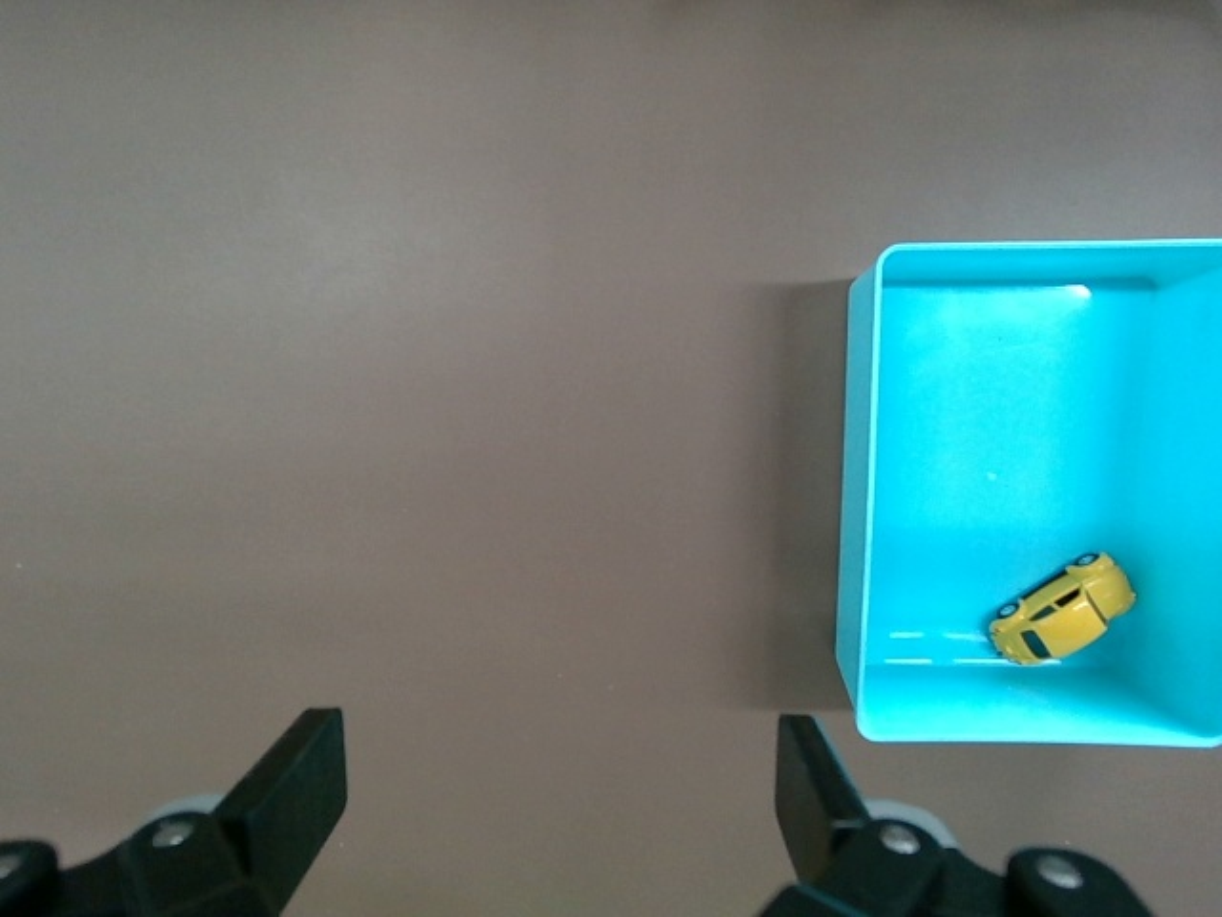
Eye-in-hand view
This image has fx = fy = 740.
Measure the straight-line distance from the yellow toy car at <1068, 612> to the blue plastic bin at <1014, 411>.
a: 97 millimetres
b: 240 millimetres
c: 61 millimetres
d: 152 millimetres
d: 152 millimetres
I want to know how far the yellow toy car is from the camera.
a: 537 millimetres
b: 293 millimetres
a: 537 millimetres
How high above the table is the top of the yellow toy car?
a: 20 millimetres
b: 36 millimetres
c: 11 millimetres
b: 36 millimetres
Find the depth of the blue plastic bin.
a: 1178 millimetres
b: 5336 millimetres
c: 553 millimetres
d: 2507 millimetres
c: 553 millimetres
